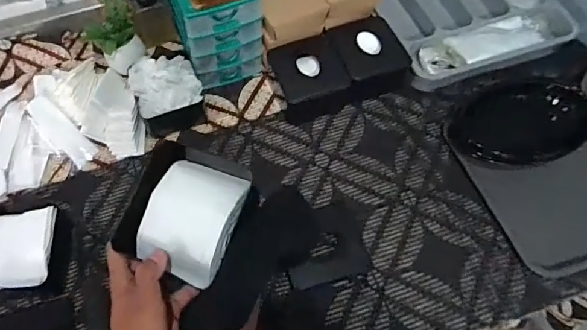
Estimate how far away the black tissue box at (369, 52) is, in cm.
83.7
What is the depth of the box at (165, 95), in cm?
82.0
